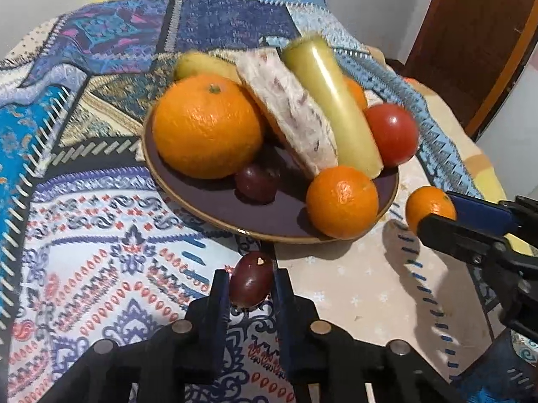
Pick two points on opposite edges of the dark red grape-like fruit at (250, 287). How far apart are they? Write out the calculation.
Actual size ≈ 3.0 cm
Edges: (249, 310), (254, 251)
Size in the image = sqrt((254 - 249)^2 + (310 - 251)^2) = 59 px
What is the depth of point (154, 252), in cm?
13.8
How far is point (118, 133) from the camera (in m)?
0.184
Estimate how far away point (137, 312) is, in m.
0.120
